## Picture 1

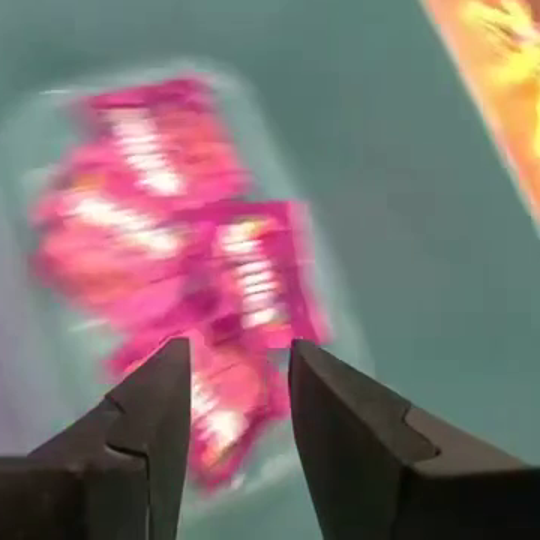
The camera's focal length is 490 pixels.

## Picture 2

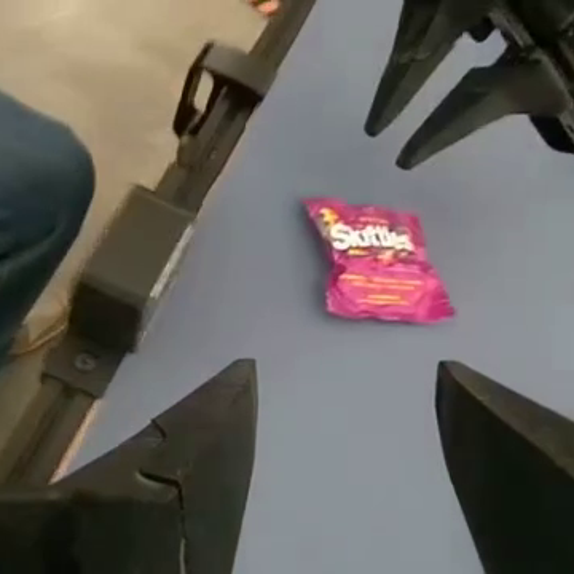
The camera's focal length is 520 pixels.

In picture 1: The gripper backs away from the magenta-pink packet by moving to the right.
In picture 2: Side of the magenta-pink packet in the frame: right.
